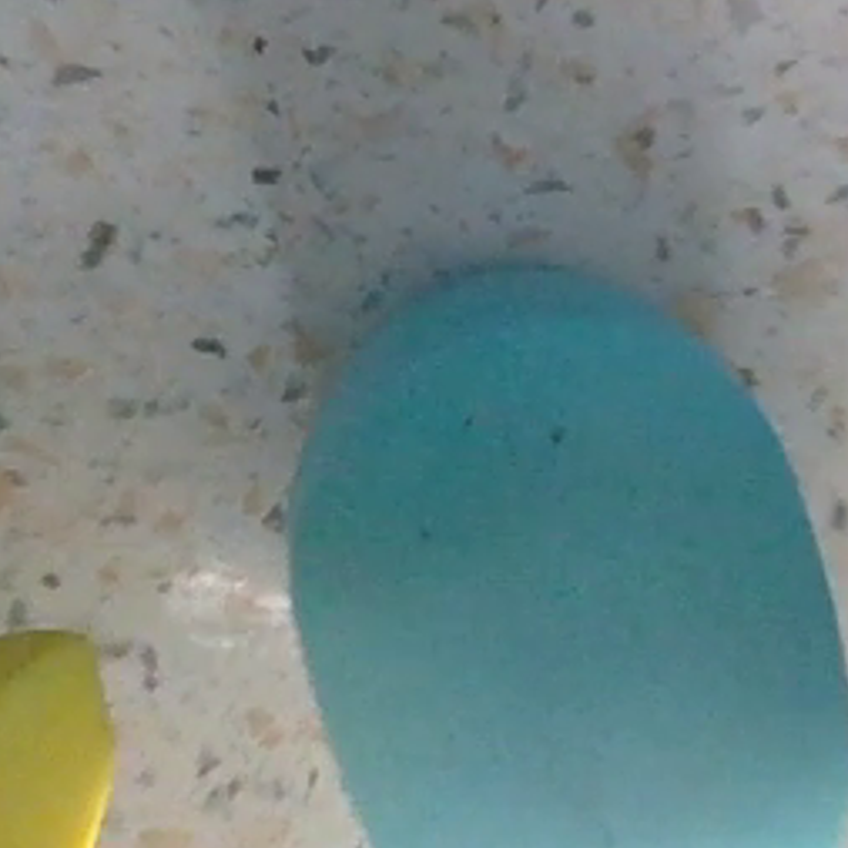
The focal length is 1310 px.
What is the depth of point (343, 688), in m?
0.098
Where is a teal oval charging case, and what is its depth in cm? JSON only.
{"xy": [564, 621], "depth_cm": 9.5}
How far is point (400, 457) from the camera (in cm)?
9.6
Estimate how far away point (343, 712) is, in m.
0.098
